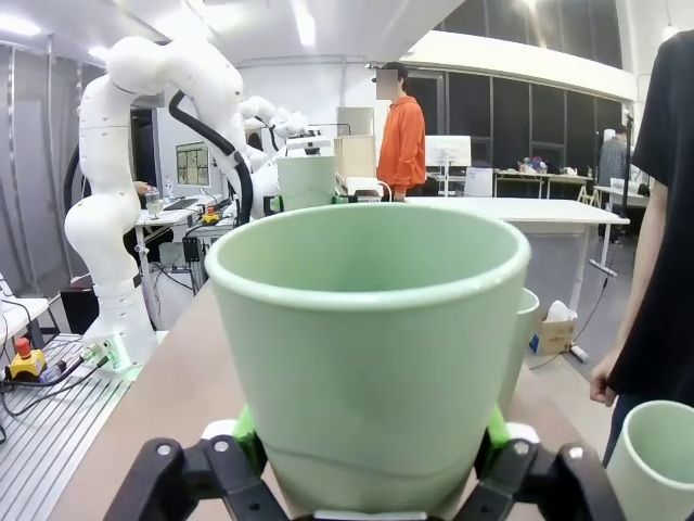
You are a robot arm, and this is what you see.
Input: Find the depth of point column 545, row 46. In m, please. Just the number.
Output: 4.68
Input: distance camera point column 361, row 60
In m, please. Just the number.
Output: 5.17
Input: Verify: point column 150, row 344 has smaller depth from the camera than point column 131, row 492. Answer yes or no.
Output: No
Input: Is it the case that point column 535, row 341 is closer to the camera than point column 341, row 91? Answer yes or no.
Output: Yes
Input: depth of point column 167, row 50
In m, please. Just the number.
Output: 0.62
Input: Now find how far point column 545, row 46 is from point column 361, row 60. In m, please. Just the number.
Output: 2.87
